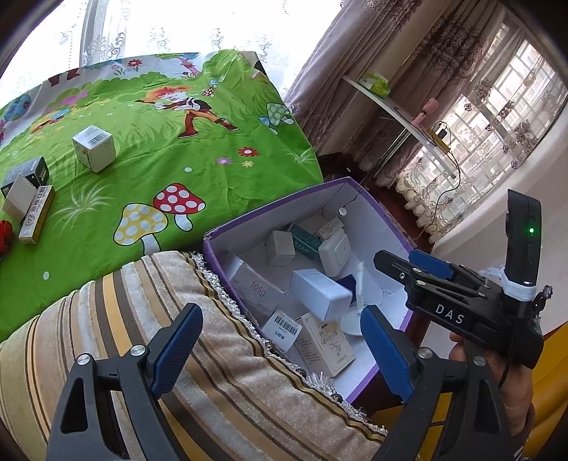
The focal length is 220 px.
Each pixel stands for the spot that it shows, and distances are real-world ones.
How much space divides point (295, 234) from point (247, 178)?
5.28 inches

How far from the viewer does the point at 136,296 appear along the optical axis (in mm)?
123

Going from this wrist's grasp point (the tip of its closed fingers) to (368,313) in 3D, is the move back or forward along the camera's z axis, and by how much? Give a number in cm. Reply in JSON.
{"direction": "back", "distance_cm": 2.9}

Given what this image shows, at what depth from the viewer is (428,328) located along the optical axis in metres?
1.021

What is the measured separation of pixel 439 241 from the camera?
139.0 centimetres

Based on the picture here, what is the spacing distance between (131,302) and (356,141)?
5.819 ft

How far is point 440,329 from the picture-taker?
0.900 metres

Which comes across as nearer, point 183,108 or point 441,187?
point 183,108

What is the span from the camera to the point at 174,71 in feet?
1.336

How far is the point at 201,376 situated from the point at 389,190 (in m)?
1.847

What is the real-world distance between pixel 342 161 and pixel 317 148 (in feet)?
1.419

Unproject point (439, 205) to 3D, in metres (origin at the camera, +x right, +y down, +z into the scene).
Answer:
(1.182, -0.293, 1.294)

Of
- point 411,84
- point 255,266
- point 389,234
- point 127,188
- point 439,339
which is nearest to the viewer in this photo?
point 127,188

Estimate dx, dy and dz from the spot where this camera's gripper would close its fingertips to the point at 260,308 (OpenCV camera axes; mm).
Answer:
(-22, 37, 110)

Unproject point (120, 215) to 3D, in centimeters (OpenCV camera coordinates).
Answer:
(-18.2, -3.4, 20.0)

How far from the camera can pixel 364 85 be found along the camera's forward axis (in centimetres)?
75.9

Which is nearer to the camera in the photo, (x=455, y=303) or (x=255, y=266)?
(x=455, y=303)

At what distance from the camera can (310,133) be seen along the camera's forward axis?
1.075 metres

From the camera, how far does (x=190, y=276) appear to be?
170mm

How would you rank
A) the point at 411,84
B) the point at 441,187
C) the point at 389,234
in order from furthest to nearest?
1. the point at 441,187
2. the point at 411,84
3. the point at 389,234

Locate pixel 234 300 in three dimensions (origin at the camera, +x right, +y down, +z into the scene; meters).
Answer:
(-0.044, 0.052, 0.201)

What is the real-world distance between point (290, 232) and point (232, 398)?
291 mm

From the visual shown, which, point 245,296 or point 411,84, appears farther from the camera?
point 411,84

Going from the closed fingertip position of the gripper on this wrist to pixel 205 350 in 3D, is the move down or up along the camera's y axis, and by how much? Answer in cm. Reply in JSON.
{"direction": "down", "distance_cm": 2.6}

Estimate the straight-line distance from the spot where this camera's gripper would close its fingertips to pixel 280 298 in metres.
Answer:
0.122

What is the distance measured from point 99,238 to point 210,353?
18.1cm

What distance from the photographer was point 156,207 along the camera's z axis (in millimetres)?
224
